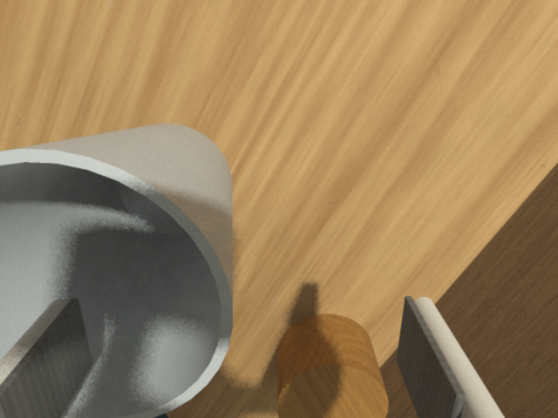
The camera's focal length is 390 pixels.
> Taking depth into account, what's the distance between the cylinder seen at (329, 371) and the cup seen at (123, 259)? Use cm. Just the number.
11
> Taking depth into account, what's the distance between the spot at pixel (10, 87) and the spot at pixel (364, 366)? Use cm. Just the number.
21
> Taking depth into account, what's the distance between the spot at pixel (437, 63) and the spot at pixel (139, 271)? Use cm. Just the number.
16
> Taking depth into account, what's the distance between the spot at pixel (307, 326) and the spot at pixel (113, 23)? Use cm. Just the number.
18
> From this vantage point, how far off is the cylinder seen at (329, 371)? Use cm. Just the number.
19
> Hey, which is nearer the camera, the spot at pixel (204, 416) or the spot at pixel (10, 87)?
spot at pixel (10, 87)
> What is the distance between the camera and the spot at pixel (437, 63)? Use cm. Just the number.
17
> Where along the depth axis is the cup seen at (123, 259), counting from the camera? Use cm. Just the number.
18
